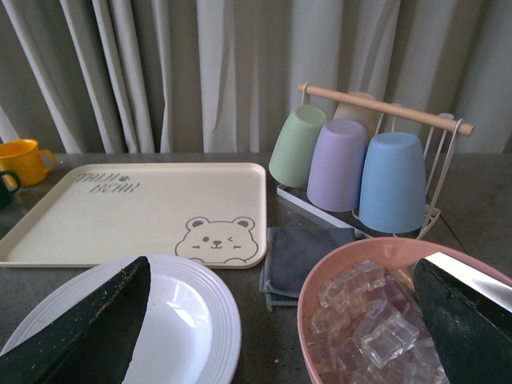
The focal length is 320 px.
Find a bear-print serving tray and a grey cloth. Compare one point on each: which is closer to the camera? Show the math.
Bear-print serving tray: at (200, 212), depth ≈ 51.5 cm
Grey cloth: at (296, 250), depth ≈ 42.5 cm
Compare the depths: 42.5 < 51.5
Answer: grey cloth
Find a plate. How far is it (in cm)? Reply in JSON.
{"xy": [189, 342], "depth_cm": 31.9}
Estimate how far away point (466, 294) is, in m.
0.08
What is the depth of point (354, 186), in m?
0.40
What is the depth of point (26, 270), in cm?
41.6
